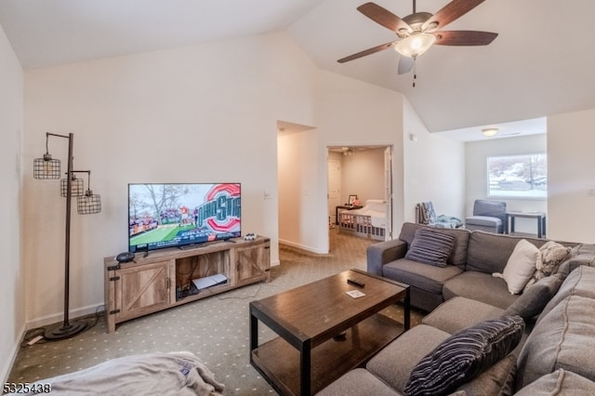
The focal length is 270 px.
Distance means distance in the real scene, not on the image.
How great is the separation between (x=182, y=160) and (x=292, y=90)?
231 cm

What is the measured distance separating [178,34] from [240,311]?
3158 millimetres

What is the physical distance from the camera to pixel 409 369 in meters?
1.35

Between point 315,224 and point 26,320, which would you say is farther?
point 315,224

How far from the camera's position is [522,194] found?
257 inches

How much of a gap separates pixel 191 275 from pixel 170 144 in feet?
5.47

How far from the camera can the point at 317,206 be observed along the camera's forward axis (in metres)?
5.21

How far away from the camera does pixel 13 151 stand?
220cm

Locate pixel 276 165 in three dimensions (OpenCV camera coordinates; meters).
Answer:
(-0.35, -0.53, 4.43)

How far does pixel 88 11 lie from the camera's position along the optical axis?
6.61ft

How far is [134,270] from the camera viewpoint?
2.59 metres

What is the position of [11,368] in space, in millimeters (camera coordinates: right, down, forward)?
(-2122, 1266, 1990)

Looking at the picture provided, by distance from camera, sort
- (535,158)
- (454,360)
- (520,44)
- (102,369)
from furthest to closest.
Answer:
(535,158)
(520,44)
(102,369)
(454,360)

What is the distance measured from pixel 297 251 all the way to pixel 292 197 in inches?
45.5

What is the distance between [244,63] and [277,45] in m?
0.79

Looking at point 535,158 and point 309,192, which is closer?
point 309,192

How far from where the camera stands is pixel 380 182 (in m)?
8.15

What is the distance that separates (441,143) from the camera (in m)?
6.23

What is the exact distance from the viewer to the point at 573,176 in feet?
13.6

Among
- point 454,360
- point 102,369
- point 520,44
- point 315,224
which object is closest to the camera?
point 454,360

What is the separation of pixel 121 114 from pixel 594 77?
5.87 m

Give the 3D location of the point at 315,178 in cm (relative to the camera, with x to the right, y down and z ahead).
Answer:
(35, -39, 520)

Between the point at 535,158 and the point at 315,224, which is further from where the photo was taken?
the point at 535,158
